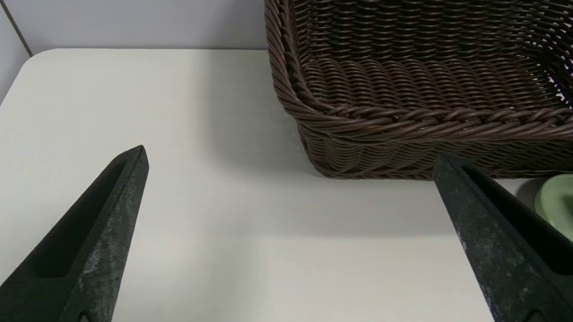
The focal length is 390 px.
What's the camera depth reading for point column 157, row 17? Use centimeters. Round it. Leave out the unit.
36

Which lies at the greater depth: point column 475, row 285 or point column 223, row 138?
point column 223, row 138

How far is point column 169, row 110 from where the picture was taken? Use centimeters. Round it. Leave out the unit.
33

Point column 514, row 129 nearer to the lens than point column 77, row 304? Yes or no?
No

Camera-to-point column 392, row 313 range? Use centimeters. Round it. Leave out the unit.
24

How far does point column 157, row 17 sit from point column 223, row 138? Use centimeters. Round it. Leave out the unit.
14

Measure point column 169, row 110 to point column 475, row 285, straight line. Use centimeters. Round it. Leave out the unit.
27

